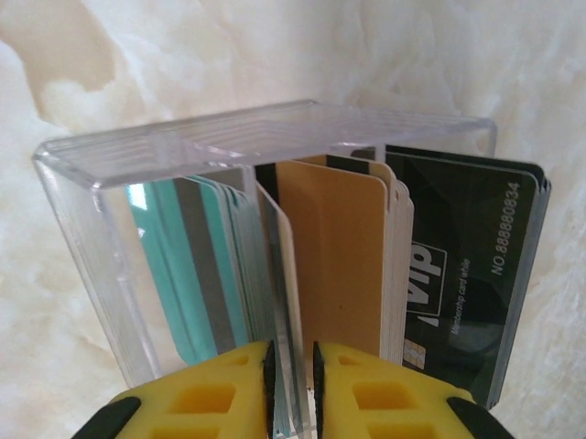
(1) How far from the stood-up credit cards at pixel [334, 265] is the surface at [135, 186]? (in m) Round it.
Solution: Close to 0.07 meters.
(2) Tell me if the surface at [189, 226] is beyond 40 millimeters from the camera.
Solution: Yes.
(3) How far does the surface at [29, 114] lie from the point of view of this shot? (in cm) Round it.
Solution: Its depth is about 10 centimeters.
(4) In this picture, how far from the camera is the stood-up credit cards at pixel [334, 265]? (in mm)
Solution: Its depth is about 97 millimeters.
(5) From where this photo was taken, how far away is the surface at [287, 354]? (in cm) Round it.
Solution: Roughly 9 centimeters.
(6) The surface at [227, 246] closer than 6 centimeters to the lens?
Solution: No.
